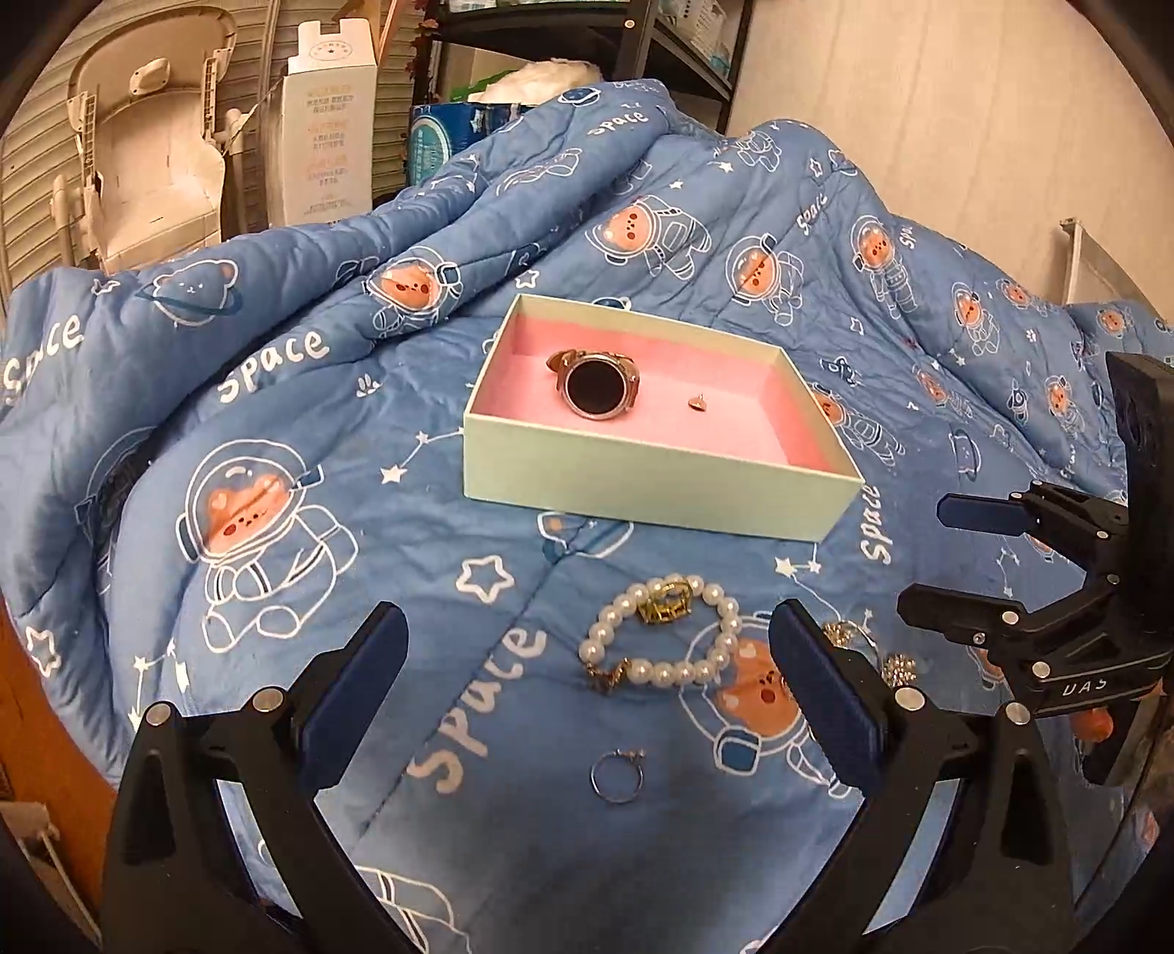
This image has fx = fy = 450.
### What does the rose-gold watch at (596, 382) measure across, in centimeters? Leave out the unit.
4.8

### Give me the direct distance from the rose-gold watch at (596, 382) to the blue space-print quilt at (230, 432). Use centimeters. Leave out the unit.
20.7

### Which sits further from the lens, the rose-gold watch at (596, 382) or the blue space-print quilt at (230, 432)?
rose-gold watch

